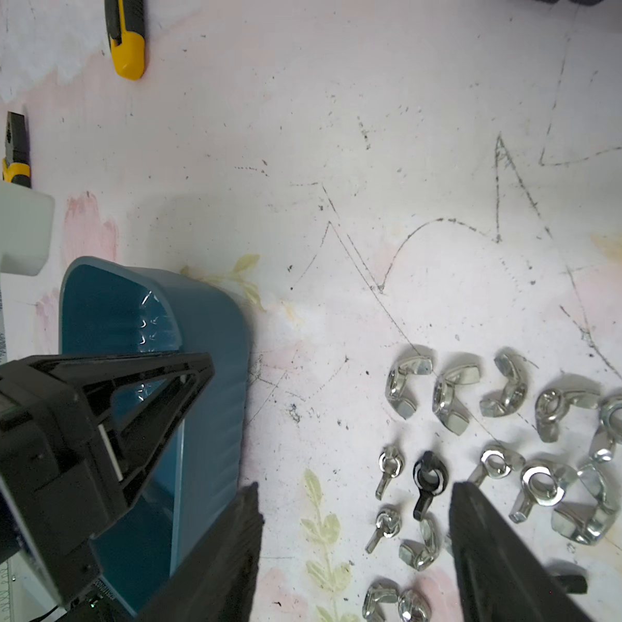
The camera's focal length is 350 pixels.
**Question:** How much do the fingers need to go left or right to get in line with the loose nuts @ column 489, row 468? In cm, please. Number only. Count right as positive.
**Answer:** 7.4

**Question:** Tool tip moves 10 cm along its heading. Still short of the loose nuts @ column 489, row 468 afterwards? Answer yes or no.
**Answer:** no

